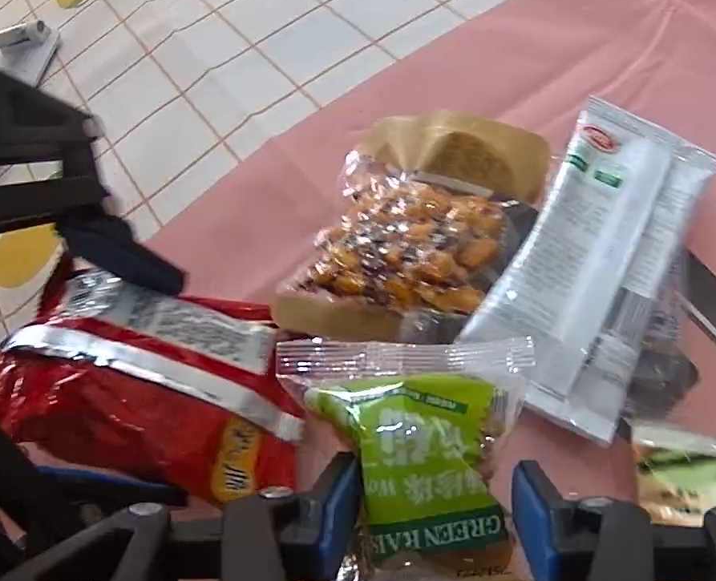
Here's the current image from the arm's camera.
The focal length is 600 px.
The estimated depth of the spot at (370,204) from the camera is 24 centimeters.
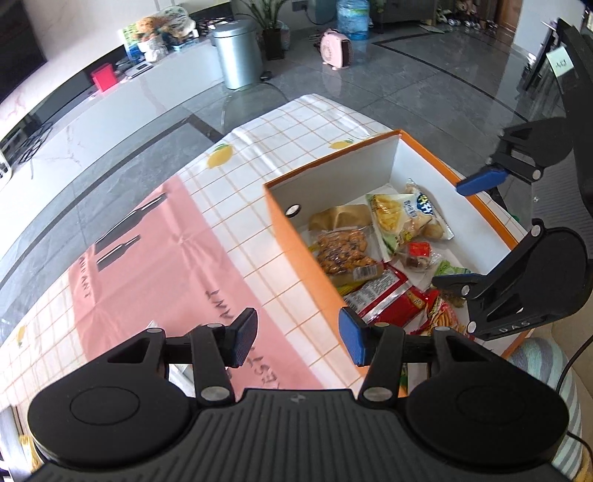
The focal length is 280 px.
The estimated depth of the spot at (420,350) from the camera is 9 centimeters.
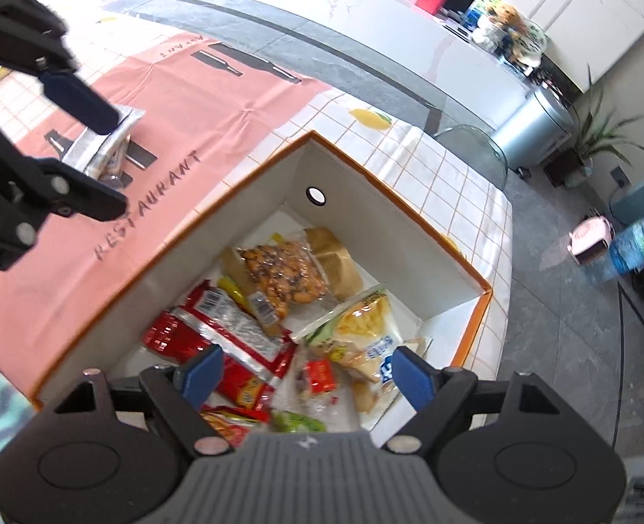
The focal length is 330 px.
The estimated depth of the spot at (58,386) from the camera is 15 centimeters.
